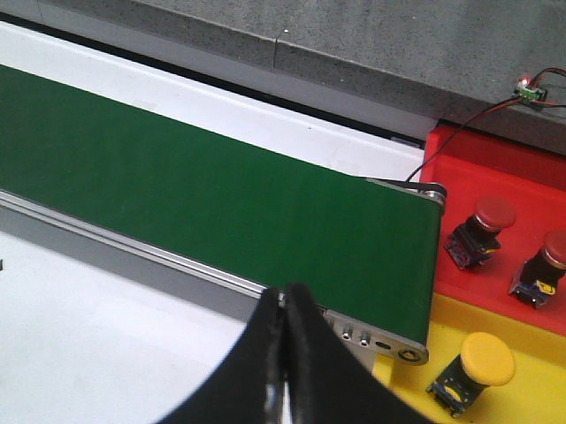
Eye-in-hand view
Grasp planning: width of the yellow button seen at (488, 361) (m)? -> 0.037 m
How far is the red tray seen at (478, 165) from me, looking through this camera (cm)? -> That's 56.3 cm.
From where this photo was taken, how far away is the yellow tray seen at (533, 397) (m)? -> Around 0.371 m.
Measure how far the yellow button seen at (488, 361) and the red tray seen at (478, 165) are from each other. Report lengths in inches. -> roughly 12.6 in
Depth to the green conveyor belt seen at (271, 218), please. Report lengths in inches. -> It's roughly 15.0 in from the lens.
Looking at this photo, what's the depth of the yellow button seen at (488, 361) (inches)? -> 12.1 in, roughly.
